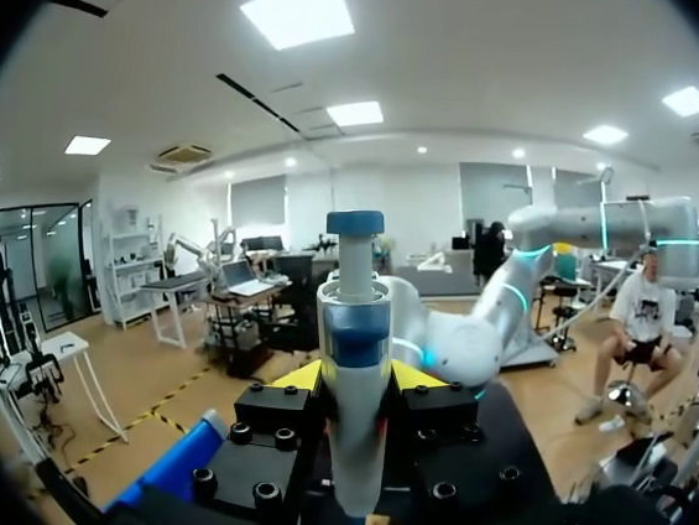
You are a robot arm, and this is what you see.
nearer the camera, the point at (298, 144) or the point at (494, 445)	The point at (494, 445).
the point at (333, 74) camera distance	6 ft.
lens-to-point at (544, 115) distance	7 ft.
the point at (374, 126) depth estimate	11 ft.
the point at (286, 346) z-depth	6 ft.
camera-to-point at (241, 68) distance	5 ft.
